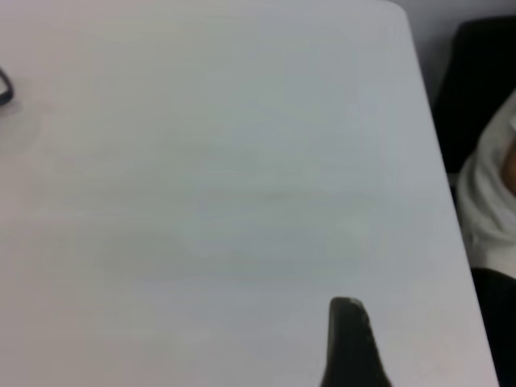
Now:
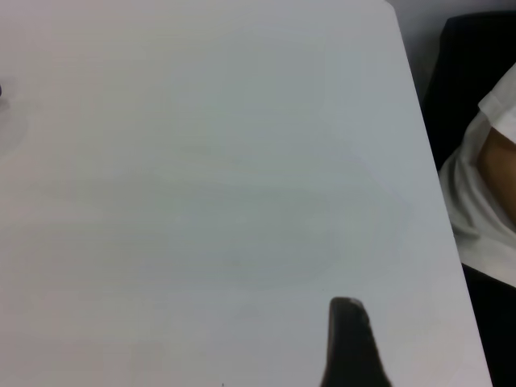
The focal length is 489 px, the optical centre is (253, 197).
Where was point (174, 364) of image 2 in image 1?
[178, 363]
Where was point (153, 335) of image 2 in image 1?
[158, 335]
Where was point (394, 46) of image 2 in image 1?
[404, 49]
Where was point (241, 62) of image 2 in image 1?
[250, 64]
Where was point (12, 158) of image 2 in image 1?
[23, 157]
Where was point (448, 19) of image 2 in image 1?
[460, 23]
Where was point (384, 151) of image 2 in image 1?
[393, 154]
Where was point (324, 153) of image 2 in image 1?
[332, 156]
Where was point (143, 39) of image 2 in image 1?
[154, 41]
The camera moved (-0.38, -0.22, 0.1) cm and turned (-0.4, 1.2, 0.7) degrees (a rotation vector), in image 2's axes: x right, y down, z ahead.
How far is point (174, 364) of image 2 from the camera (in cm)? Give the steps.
Match in image 1: (178, 363)
Lens distortion: small
Corrected for the turn = (178, 363) rotated by (0.4, -1.2, -0.7) degrees = (170, 361)
Shift in x = 170 - 174 = -4 px, too small to triangulate
Estimated depth ≈ 44.6 cm
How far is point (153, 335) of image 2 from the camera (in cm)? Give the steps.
Match in image 1: (158, 335)
Lens distortion: small
Corrected for the turn = (158, 335) rotated by (0.4, -1.2, -0.7) degrees = (149, 333)
Shift in x = 149 - 153 = -4 px, too small to triangulate
Estimated depth ≈ 45.7 cm
